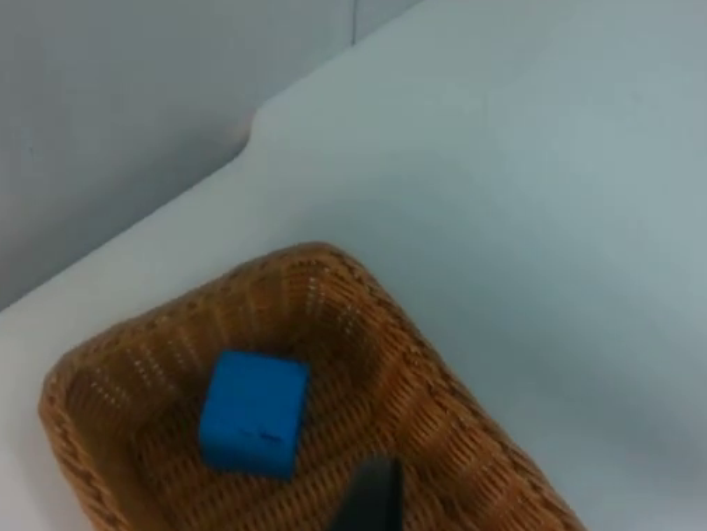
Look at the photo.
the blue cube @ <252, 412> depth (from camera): 0.45 metres.
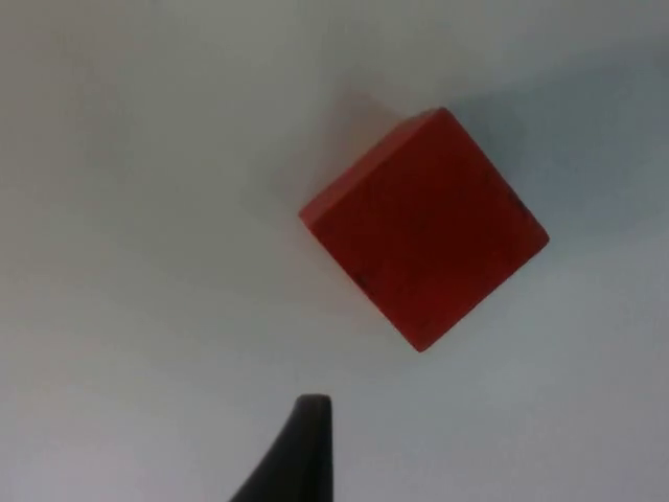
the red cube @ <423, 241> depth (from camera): 0.18 metres.
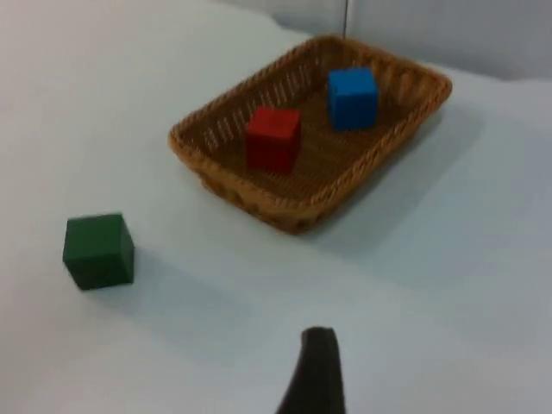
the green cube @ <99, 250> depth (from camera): 0.46 metres.
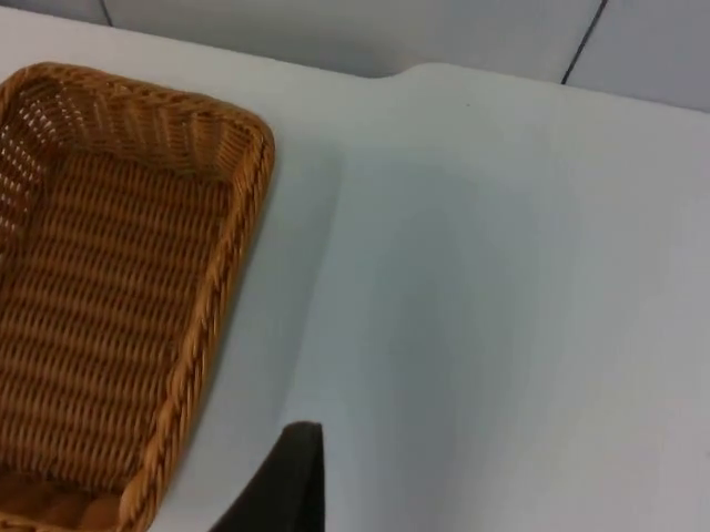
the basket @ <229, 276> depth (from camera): 0.43 metres.
